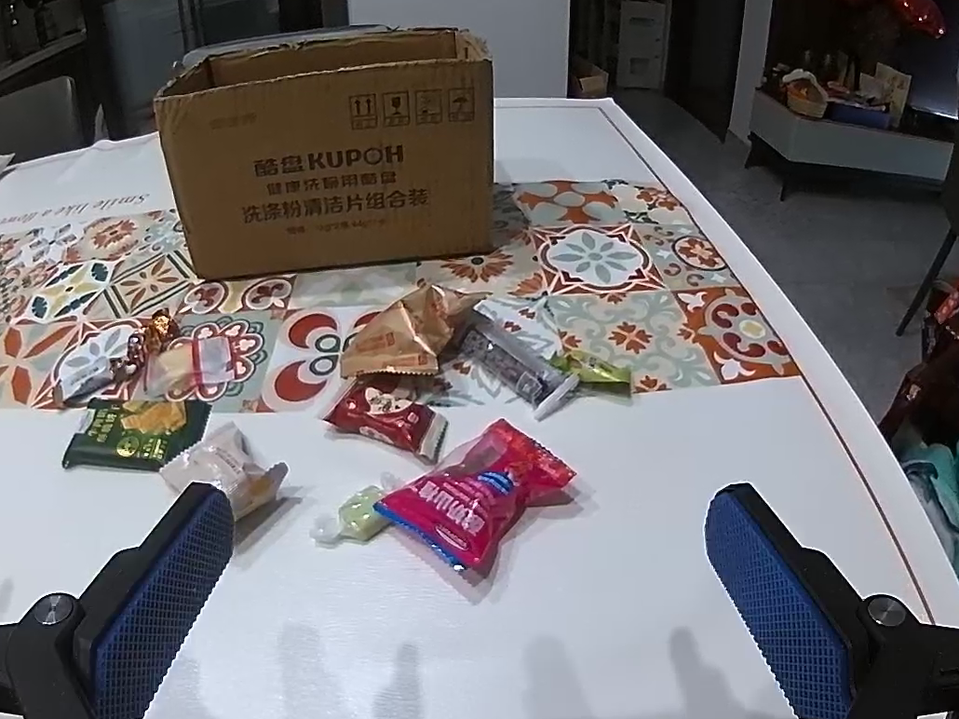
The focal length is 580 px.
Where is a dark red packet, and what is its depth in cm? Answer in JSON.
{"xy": [376, 408], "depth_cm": 29.4}
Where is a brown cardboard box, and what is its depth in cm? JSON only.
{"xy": [356, 147], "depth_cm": 37.3}
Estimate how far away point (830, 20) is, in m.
2.013
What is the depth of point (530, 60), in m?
1.491
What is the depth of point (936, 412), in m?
0.437
